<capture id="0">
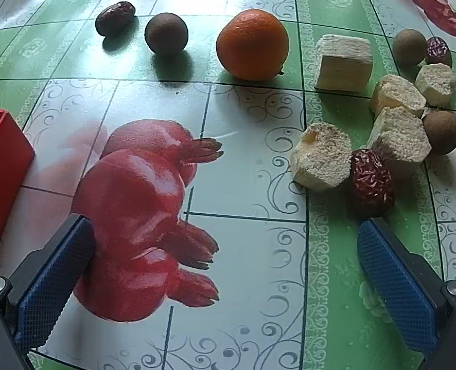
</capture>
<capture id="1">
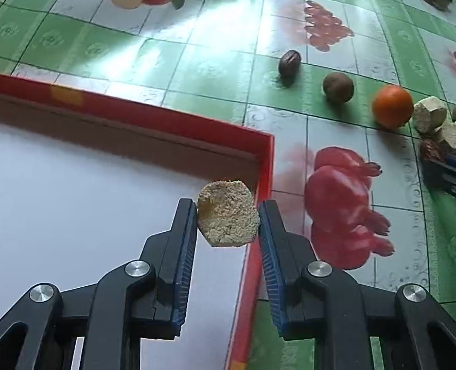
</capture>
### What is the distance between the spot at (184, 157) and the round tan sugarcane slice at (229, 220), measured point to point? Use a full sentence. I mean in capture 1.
The vector from the spot at (184, 157) to the round tan sugarcane slice at (229, 220) has a length of 8.9 centimeters.

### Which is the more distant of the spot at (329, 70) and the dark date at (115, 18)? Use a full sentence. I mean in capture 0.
As for the spot at (329, 70) and the dark date at (115, 18), the farther away is the dark date at (115, 18).

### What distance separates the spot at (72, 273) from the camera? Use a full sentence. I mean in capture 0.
The scene depth at the spot at (72, 273) is 9.6 centimeters.

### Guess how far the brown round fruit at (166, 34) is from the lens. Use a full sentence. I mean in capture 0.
The z-distance from the camera to the brown round fruit at (166, 34) is 14.6 centimeters.

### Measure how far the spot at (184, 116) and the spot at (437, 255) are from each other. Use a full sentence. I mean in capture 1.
The 3D distance between the spot at (184, 116) and the spot at (437, 255) comes to 20.0 centimeters.

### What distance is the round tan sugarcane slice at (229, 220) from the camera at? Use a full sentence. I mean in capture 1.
Relative to the camera, the round tan sugarcane slice at (229, 220) sits at a depth of 12.0 centimeters.

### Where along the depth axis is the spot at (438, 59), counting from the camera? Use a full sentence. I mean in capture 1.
The camera is separated from the spot at (438, 59) by 29.7 centimeters.

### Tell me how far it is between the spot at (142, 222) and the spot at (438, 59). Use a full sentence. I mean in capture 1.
In the real scene, the spot at (142, 222) and the spot at (438, 59) are separated by 36.4 centimeters, point to point.

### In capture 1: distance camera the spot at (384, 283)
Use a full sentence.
The spot at (384, 283) lies at roughly 17.7 centimeters from the camera.

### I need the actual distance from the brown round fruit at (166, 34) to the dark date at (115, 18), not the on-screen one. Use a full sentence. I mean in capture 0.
The straight-line distance between the brown round fruit at (166, 34) and the dark date at (115, 18) is 4.7 centimeters.

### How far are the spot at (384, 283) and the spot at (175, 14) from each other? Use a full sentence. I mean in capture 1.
The 3D distance between the spot at (384, 283) and the spot at (175, 14) comes to 28.8 centimeters.

